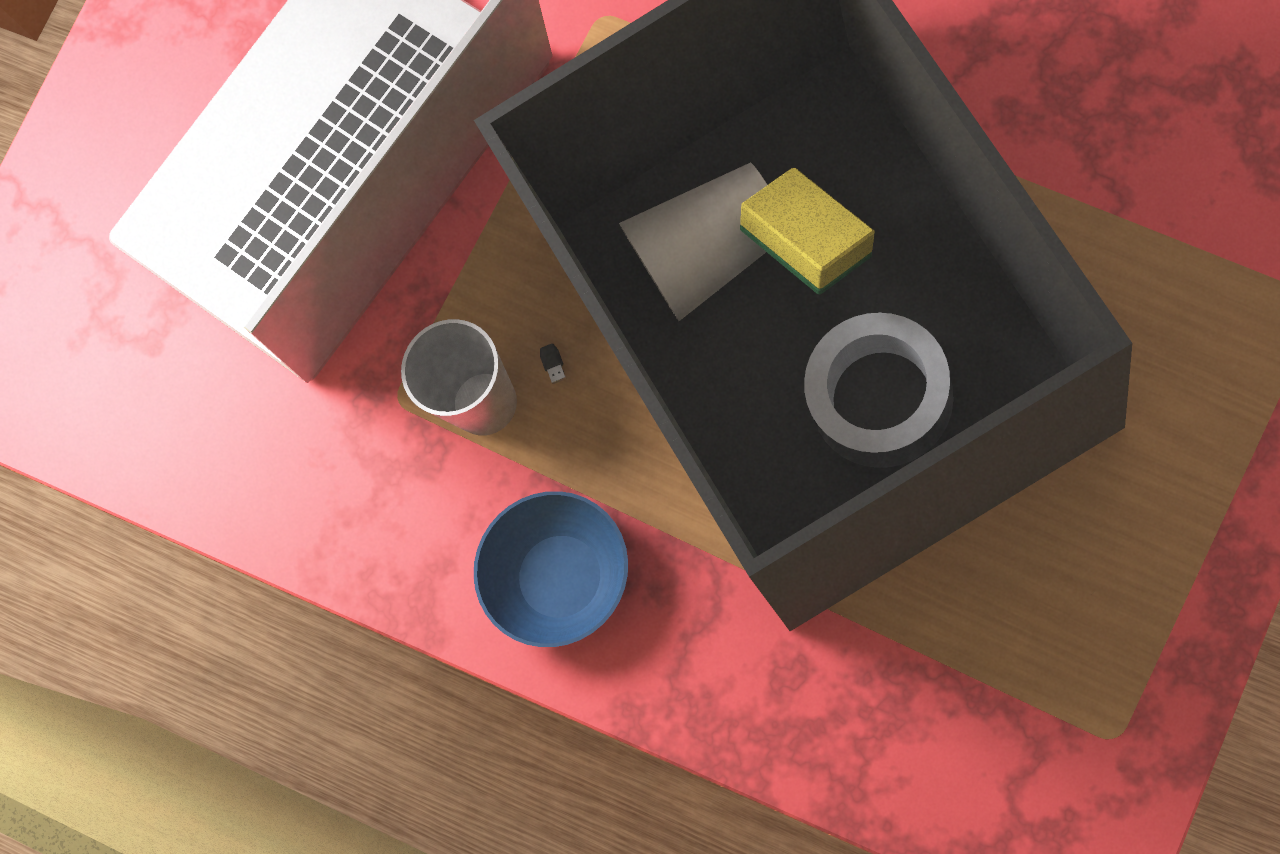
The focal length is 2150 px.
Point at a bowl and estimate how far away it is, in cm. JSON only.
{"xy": [550, 569], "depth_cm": 169.8}
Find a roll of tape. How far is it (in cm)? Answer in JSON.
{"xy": [861, 344], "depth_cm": 166.4}
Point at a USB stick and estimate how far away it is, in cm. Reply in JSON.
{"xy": [552, 363], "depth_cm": 173.6}
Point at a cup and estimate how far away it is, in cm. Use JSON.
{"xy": [459, 377], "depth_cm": 174.1}
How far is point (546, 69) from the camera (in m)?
1.82
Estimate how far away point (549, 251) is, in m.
1.77
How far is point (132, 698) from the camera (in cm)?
258.8
